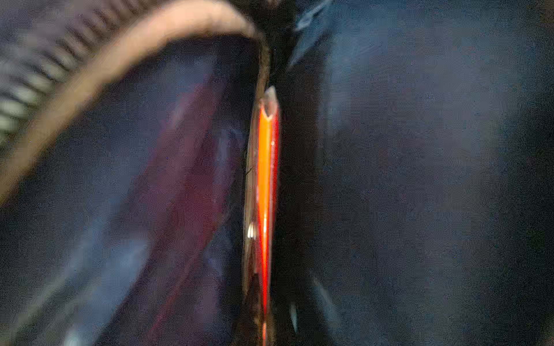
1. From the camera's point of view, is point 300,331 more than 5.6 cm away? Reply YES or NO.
YES
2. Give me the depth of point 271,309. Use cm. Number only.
6.9
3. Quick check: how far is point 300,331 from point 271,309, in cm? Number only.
8.1
